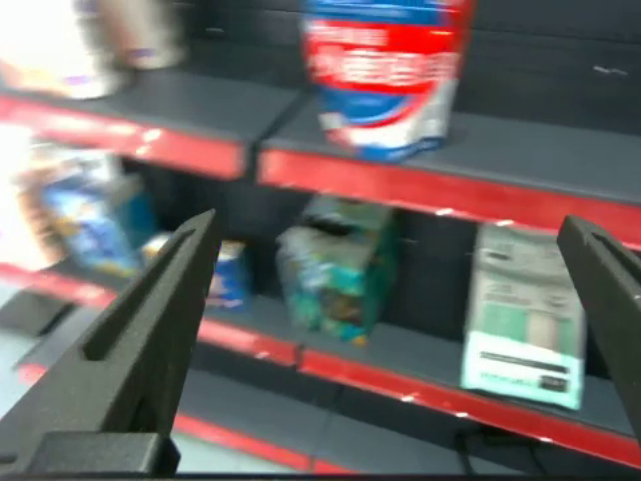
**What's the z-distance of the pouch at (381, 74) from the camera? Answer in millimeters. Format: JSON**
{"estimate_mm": 411}

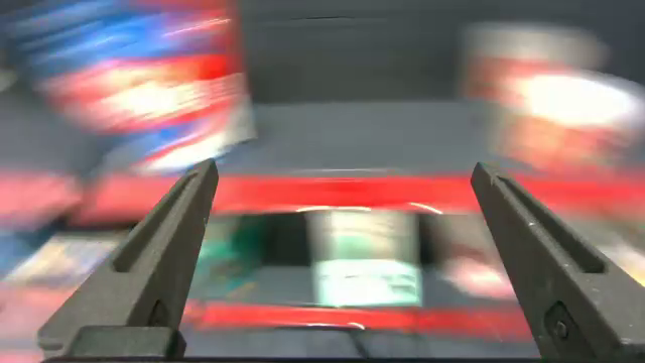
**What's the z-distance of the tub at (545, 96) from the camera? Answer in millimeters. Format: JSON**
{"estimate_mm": 333}

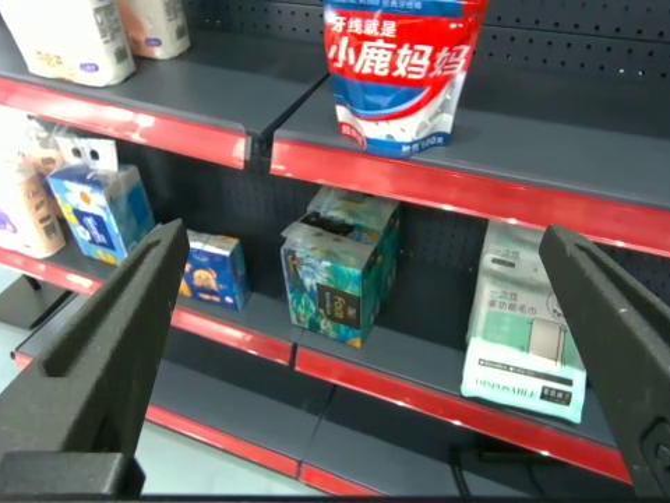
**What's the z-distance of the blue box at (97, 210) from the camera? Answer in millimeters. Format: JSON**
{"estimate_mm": 788}

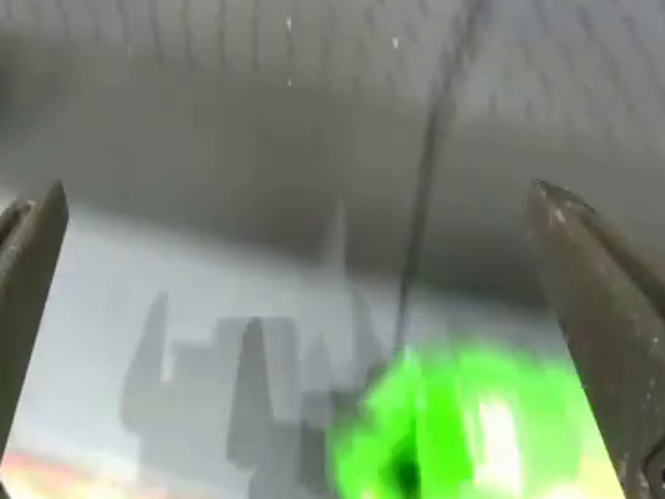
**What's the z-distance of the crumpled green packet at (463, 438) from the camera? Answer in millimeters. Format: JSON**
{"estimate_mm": 195}

